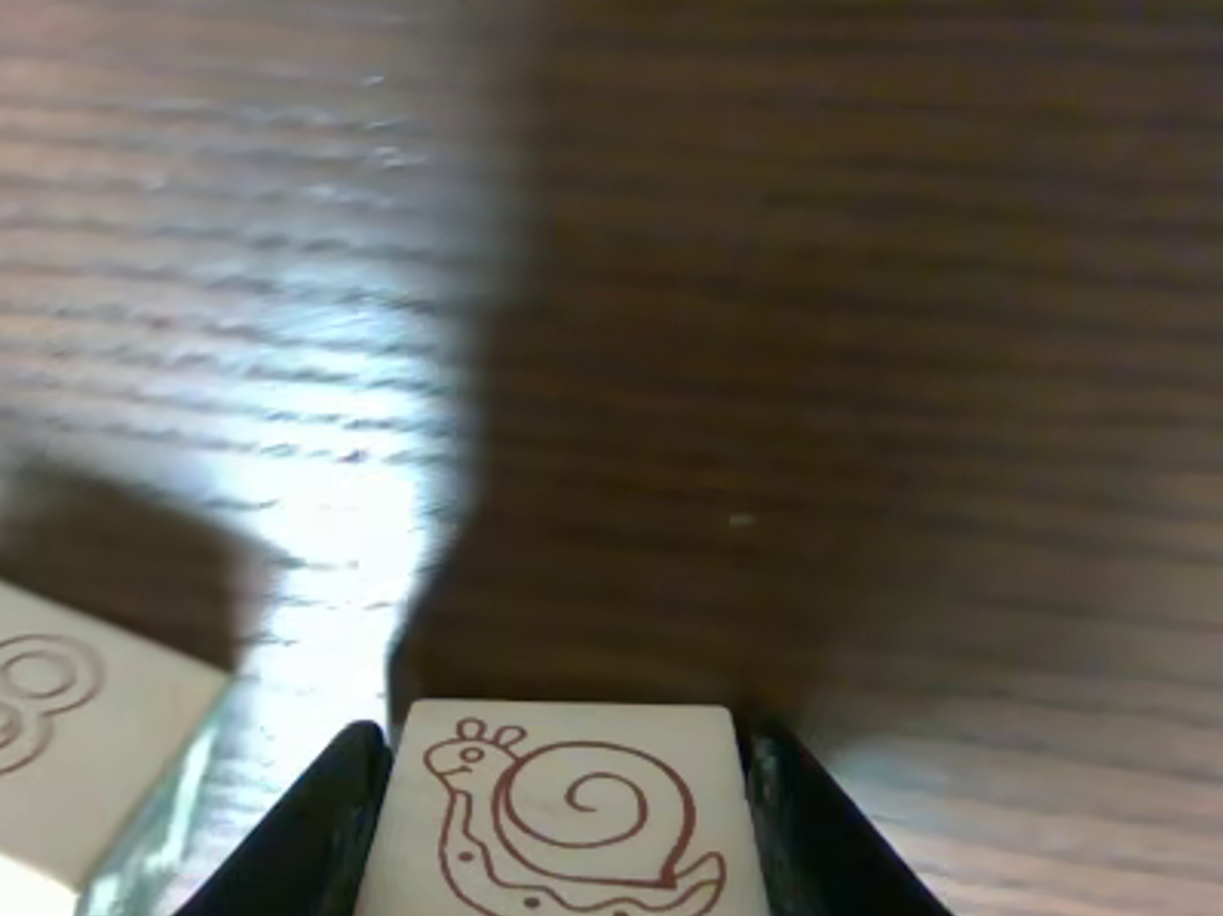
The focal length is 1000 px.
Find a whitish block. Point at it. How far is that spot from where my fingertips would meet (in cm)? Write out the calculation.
Where the fingertips would meet: at (543, 805), depth ≈ 9.5 cm
Whitish block: at (565, 883), depth ≈ 7.3 cm
Ahead = object depth − fingertip depth = 7.3 − 9.5 = -2.2 cm
Right of the fingertips ≈ 0.2 cm
Down from the fingertips ≈ -0.2 cm
Total distance = √(ahead² + right² + down²) = √((-2.2)² + 0.2² + (-0.2)²) = 2.2 cm
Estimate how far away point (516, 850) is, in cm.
7.6
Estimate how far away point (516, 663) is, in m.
0.095
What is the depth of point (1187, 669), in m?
0.086
